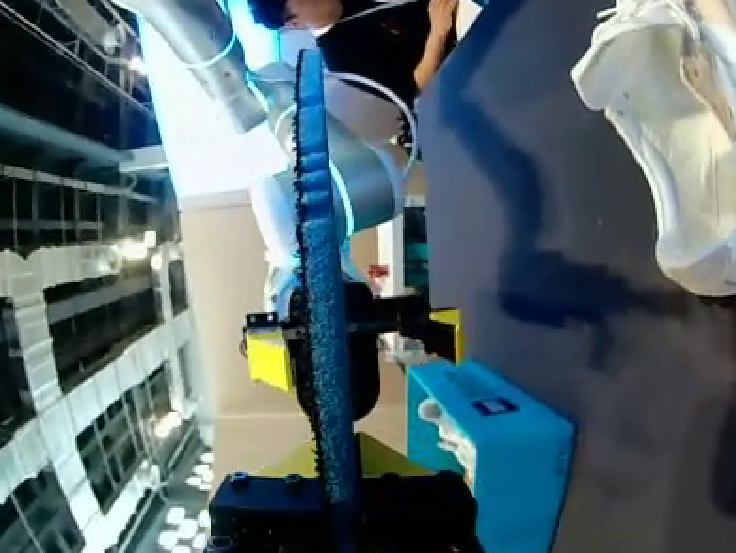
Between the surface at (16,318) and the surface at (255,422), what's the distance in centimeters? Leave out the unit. 352
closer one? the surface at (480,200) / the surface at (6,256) surface at (480,200)
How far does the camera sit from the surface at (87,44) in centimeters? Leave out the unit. 428
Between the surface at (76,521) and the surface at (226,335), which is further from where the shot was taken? surface at (76,521)
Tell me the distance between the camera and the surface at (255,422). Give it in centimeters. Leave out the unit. 270
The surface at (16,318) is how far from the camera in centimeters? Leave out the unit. 338
